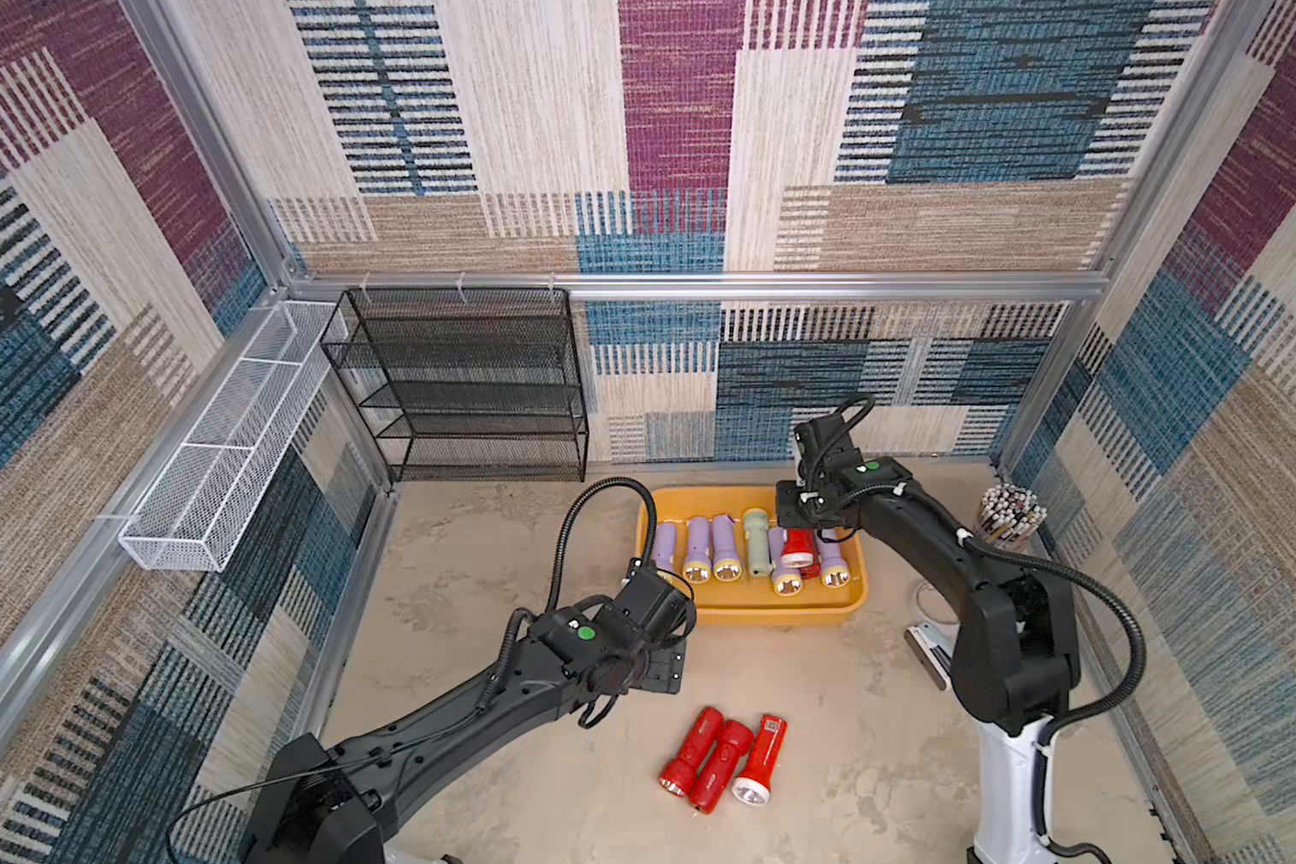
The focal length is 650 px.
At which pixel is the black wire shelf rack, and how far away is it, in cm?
(456, 383), 111.6 cm
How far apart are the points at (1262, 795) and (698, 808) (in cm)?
64.5
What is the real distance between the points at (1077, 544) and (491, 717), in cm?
98.8
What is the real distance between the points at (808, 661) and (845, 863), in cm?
27.2
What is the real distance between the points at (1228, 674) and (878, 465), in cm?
50.0
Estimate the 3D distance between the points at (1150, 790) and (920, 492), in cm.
60.6
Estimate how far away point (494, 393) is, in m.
1.131
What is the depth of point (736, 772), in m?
0.850
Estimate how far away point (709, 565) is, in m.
1.035
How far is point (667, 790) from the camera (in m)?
0.845
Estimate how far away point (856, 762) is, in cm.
87.6
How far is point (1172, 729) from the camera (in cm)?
87.1
